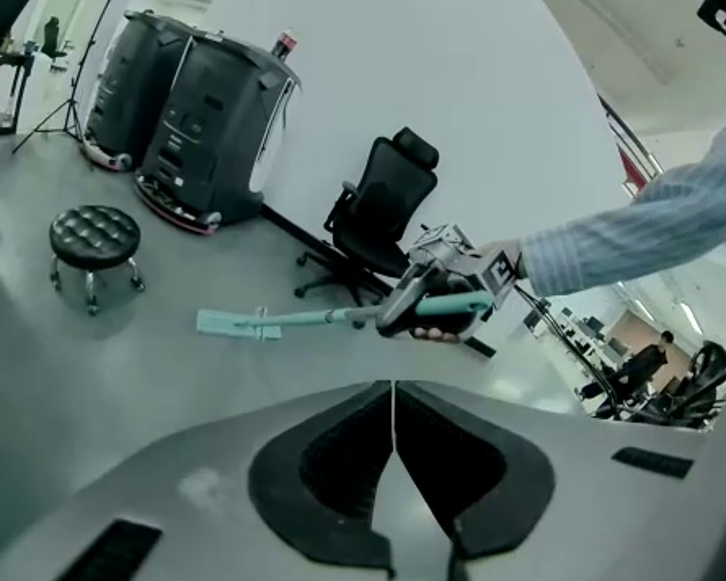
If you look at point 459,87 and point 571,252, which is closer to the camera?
point 571,252

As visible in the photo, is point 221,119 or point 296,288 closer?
point 221,119

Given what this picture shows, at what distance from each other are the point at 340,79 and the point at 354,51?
218 mm

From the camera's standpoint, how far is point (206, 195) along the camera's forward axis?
1168 mm

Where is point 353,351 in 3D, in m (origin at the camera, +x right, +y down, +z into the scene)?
(-0.053, 0.322, 1.292)

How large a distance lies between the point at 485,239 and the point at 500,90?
1084 mm

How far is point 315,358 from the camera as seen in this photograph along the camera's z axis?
112.9 centimetres

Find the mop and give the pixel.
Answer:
(270,323)

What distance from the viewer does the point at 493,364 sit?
6.802 ft

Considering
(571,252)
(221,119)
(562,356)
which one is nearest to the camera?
(571,252)

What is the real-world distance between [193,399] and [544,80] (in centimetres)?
258.7

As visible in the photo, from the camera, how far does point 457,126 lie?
4.441ft

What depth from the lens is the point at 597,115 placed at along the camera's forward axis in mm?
1109

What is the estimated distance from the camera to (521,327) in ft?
14.214

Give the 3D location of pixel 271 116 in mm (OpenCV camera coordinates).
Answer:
(-563, -1004, 1211)

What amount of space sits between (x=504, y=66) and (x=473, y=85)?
294 millimetres

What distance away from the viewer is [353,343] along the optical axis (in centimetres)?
134.6

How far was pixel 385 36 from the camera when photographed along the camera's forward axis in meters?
1.118
